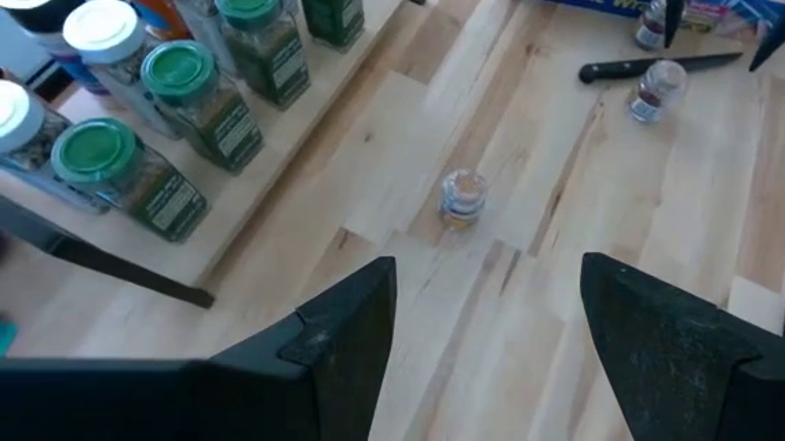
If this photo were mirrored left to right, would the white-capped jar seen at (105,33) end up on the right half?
yes

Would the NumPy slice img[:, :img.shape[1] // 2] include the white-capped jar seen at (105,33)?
yes

